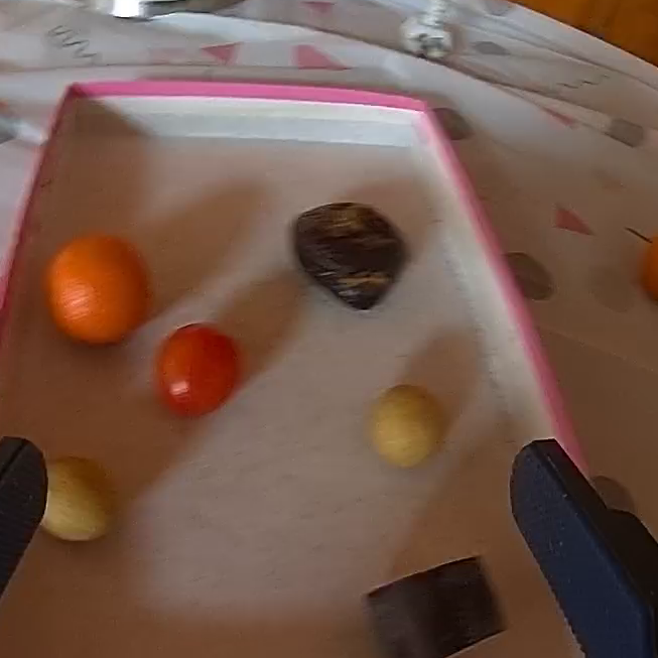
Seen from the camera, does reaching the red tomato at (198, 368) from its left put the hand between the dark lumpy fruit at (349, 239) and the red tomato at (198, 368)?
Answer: No.
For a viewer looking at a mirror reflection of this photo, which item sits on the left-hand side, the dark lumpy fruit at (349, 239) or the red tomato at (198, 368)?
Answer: The dark lumpy fruit.
